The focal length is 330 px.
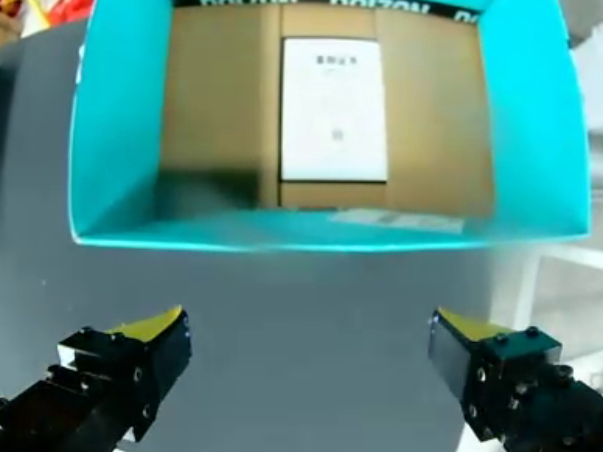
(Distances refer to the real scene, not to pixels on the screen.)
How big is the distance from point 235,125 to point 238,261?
148mm

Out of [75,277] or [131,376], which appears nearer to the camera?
[131,376]

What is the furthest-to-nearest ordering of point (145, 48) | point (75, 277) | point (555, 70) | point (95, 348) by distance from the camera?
point (75, 277) → point (145, 48) → point (555, 70) → point (95, 348)

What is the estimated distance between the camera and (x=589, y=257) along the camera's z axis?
34.8cm

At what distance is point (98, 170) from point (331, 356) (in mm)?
308

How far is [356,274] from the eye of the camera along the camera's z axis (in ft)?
1.154

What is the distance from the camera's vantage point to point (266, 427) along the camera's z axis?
37.2 cm

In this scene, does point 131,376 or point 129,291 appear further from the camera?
point 129,291

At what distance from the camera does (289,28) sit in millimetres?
327

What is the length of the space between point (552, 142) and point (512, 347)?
0.256m

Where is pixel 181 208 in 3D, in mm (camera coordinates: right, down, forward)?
(-133, -18, 348)

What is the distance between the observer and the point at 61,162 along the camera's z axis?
352 mm

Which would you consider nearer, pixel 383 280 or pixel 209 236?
pixel 209 236

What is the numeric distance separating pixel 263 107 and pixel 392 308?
10.37 inches

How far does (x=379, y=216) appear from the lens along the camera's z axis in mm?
307

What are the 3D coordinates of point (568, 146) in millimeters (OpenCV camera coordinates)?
(230, -64, 209)

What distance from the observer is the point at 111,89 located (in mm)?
231

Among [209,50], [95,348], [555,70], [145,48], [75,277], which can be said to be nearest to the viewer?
[95,348]

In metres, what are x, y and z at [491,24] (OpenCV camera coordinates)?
(0.223, -0.233, 0.284)

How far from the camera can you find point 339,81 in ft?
1.090

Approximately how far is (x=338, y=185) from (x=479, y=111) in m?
0.194

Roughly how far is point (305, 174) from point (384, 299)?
0.162 metres

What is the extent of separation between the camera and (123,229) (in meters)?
0.265
